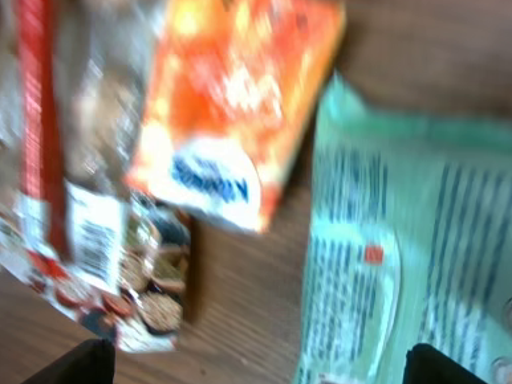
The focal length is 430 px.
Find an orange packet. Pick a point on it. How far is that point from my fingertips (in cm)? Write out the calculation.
Where the fingertips would meet: at (260, 363), depth ≈ 9.5 cm
Orange packet: at (246, 49), depth ≈ 13.0 cm
Forward = object depth − fingertip depth = 13.0 − 9.5 = 3.5 cm
Right of the fingertips ≈ -0.4 cm
Down from the fingertips ≈ -8.2 cm
Total distance = √(forward² + right² + down²) = √(3.5² + (-0.4)² + (-8.2)²) = 8.9 cm
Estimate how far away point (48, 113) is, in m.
0.16
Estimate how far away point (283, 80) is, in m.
0.13
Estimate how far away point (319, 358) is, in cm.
14.1
